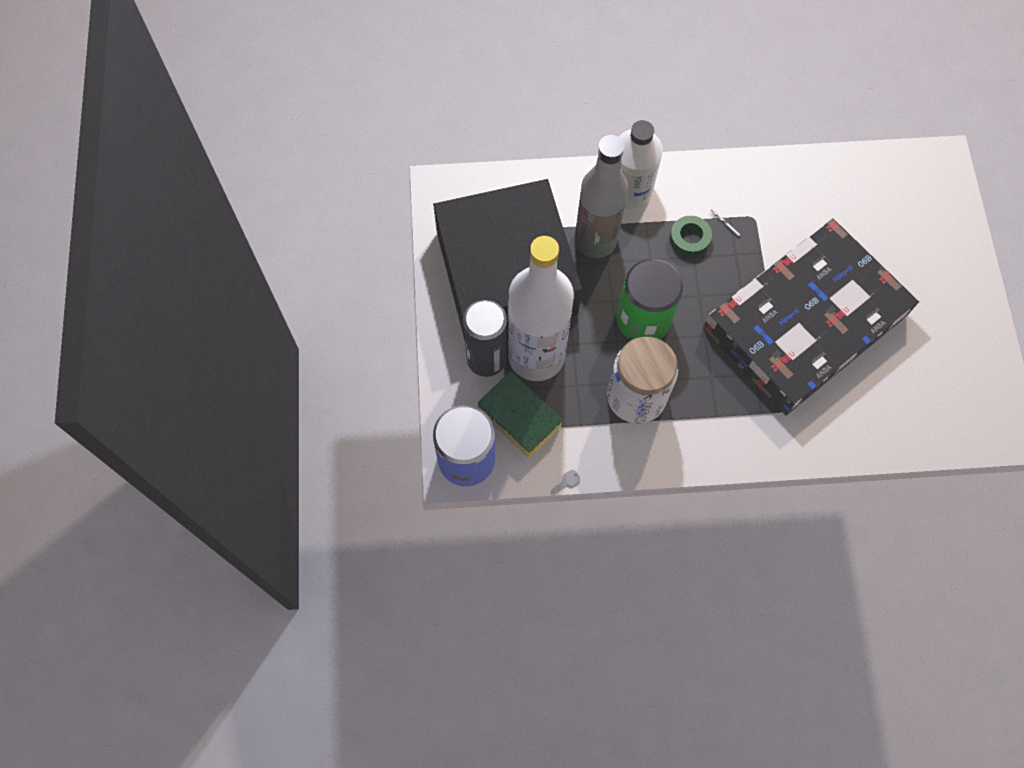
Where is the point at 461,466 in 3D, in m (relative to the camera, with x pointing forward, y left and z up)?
(1.265, 0.060, -0.098)

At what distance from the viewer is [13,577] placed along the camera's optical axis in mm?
1980

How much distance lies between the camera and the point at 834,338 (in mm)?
1378

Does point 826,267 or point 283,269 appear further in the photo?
point 283,269

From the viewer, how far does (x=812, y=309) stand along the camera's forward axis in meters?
1.39

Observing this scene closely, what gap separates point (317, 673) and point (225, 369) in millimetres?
687

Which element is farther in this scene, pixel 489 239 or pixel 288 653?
pixel 288 653

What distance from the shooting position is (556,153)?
2.31 meters

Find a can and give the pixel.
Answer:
(464, 445)

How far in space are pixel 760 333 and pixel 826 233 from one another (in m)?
0.18

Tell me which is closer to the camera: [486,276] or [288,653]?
[486,276]

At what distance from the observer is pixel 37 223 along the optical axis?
2.24 m

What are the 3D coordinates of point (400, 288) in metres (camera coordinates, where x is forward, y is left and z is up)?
(2.195, 0.231, 0.198)

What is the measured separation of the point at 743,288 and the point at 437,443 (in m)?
0.46

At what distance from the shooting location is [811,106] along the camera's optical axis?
7.743ft

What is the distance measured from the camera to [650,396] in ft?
4.23

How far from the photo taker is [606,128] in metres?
2.34

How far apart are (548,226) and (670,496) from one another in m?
0.82
